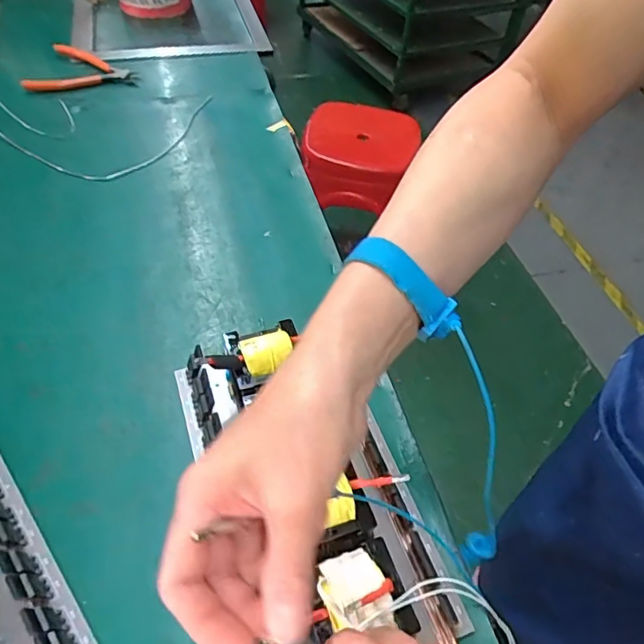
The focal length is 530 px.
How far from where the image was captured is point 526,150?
11.93 inches

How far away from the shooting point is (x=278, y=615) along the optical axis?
22.0 cm

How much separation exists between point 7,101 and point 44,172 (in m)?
0.158

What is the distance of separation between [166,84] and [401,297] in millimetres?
620

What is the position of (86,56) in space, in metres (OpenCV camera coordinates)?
(-0.343, -0.386, 0.779)

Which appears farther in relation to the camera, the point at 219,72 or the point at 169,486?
the point at 219,72

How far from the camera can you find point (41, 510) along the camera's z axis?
366 millimetres

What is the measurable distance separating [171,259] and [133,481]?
0.232 m

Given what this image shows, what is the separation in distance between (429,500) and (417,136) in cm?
112.8

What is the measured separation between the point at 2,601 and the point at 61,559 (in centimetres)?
3.7

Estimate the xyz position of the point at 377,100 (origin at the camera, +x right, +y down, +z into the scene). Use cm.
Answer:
(25.0, -99.8, 241.3)

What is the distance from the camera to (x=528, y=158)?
30.5 cm

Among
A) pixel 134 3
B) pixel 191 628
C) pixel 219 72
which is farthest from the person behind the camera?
pixel 134 3

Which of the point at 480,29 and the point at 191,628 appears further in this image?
the point at 480,29

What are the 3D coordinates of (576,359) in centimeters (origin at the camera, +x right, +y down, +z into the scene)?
(72.8, 10.8, 152.8)

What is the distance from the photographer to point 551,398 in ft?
4.715

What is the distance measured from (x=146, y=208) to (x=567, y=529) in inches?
21.91

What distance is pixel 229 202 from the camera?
1.953ft

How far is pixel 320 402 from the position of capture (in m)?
0.225

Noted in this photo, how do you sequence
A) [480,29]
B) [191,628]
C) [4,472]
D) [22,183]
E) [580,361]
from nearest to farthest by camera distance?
[191,628] → [4,472] → [22,183] → [580,361] → [480,29]

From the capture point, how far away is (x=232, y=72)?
794 mm

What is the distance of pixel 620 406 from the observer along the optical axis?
51.4 cm

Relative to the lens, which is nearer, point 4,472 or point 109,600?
point 109,600
